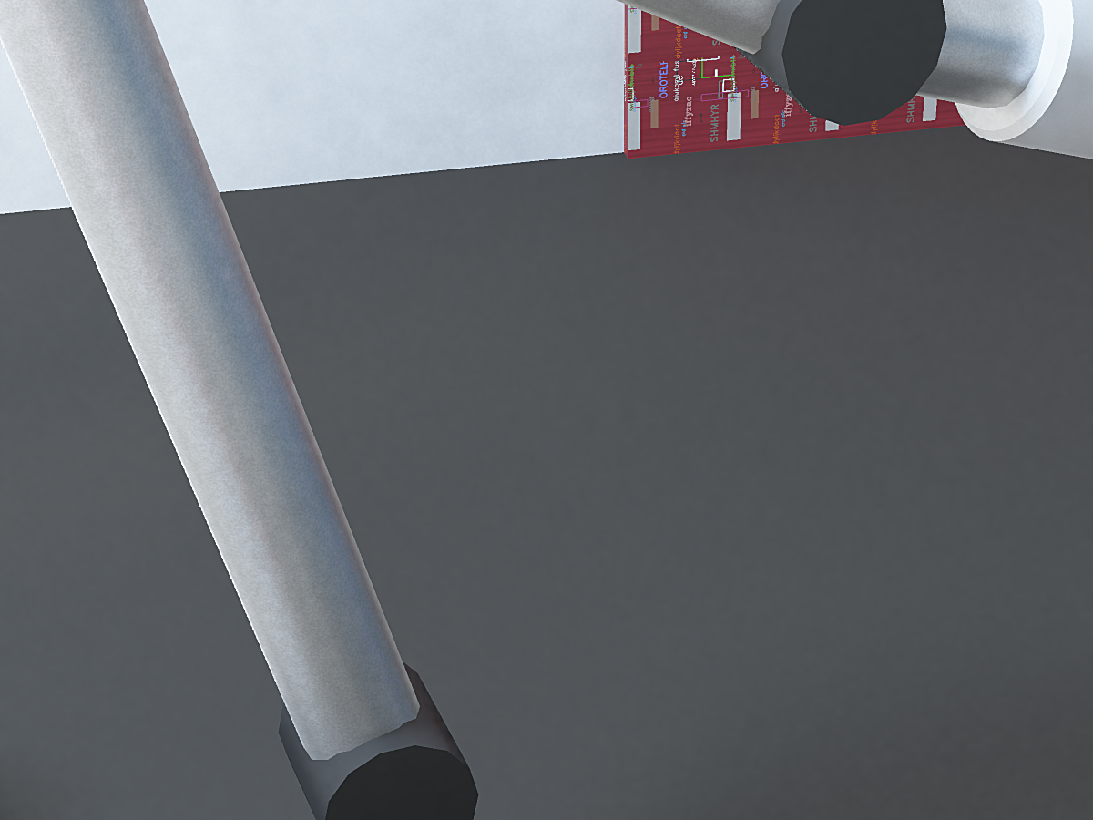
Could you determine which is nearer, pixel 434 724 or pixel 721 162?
pixel 434 724

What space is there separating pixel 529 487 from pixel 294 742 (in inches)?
15.63

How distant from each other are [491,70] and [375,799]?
79.2cm

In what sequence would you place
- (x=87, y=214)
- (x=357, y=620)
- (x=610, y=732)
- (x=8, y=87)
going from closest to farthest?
(x=87, y=214), (x=357, y=620), (x=610, y=732), (x=8, y=87)

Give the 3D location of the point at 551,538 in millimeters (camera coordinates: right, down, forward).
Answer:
(2, 61, 1244)

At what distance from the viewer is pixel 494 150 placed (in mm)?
1616

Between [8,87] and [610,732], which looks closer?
[610,732]

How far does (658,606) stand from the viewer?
1.192 meters

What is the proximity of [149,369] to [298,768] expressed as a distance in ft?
0.575

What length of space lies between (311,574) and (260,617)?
26 millimetres

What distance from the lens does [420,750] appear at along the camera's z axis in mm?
870

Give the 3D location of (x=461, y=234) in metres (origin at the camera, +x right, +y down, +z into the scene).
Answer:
(-0.050, -0.103, 1.535)

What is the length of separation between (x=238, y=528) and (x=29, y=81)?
0.163 meters

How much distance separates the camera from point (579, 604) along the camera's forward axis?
1.194 m

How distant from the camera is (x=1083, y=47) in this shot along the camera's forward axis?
0.819 meters

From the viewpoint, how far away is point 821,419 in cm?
134.0

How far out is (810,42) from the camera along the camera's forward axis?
77.9cm

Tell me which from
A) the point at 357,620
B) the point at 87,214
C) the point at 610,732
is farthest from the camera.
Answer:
the point at 610,732

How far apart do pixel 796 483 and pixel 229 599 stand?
0.286 meters

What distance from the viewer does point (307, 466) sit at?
82.1cm

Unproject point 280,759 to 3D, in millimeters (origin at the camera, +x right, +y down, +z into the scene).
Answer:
(-111, 146, 1095)

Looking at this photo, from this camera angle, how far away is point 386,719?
872mm

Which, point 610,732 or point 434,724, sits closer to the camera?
point 434,724
